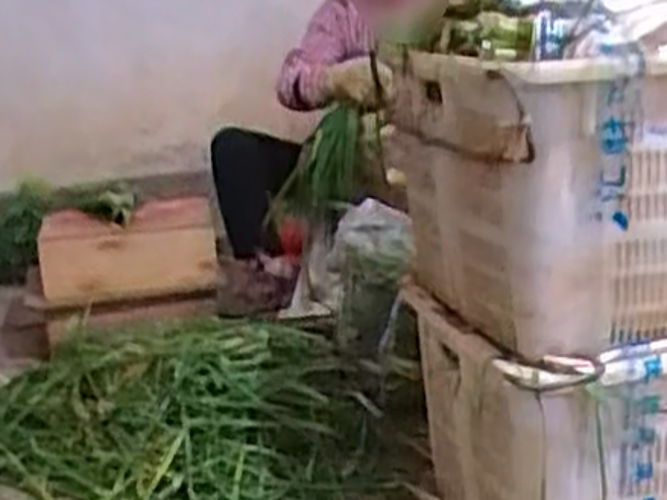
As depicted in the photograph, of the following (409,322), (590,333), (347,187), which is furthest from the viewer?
(347,187)

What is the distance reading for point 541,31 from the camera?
3.725ft

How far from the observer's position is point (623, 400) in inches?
49.39

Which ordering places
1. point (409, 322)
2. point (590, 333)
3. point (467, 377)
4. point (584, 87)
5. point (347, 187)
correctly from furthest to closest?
point (347, 187), point (409, 322), point (467, 377), point (590, 333), point (584, 87)

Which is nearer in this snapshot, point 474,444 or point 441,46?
point 441,46

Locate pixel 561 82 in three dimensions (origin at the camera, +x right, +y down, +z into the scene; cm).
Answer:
(23.3, -17.1, 112.5)

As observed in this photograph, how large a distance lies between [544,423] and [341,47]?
143.0 centimetres

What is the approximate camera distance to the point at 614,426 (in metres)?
1.280

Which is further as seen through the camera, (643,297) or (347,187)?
(347,187)

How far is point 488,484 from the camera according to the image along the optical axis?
1478 millimetres

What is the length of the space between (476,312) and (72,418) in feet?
2.781

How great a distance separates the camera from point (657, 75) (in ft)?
3.710

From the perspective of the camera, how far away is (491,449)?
1434mm

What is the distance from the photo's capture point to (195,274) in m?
2.408

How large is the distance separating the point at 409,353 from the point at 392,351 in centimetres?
4.8

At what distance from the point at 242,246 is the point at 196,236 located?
0.383m

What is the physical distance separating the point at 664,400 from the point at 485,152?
38.7 centimetres

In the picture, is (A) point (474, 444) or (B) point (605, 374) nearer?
(B) point (605, 374)

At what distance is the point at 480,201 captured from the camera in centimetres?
127.4

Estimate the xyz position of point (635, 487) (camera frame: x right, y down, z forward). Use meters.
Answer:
(0.372, 0.292, 1.334)

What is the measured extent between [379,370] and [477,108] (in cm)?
87.3

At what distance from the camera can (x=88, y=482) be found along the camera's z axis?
1.781 meters

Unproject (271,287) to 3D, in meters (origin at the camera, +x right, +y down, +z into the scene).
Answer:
(-0.150, 0.092, 2.667)
